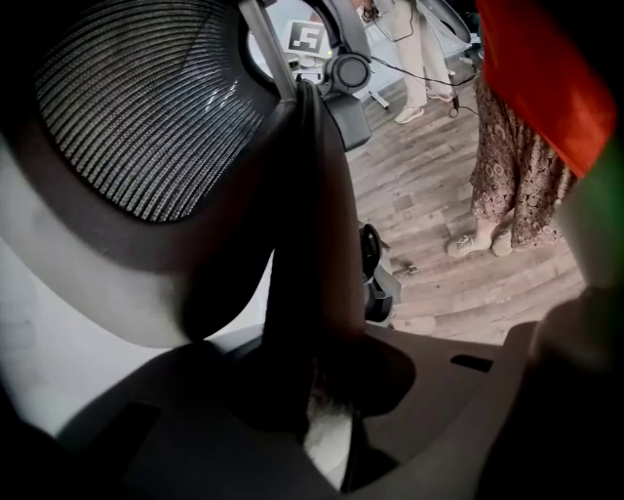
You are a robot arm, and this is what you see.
Say the depth of point 424,145. Give it in cm. No need to be exact. Spell it out.

Eighty-six centimetres

Is point 406,329 or point 390,183 the nearer one?

Point 406,329

How far back from the lens is point 401,313 in cm? No need to be exact. Spell it out.

Seventy-eight centimetres

If I'm looking through this camera, how far away is point 399,270 in cm? No need to be exact. Spell it out.

Eighty-six centimetres

